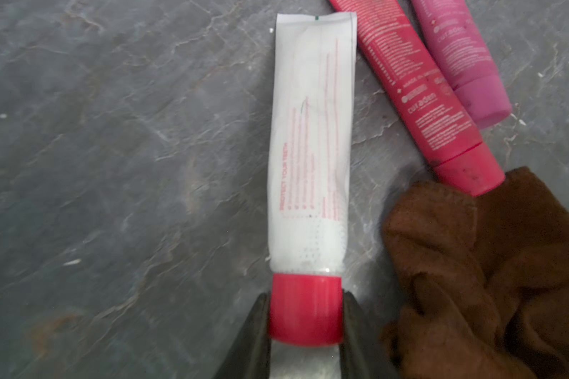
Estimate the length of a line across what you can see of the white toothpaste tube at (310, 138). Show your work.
Real size: about 14.3 cm
Endpoints: (301, 345), (316, 16)
Size in pixels = sqrt((316 - 301)^2 + (345 - 16)^2) = 329 px
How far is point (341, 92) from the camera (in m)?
0.115
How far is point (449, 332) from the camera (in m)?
0.096
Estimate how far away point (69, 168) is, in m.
0.113
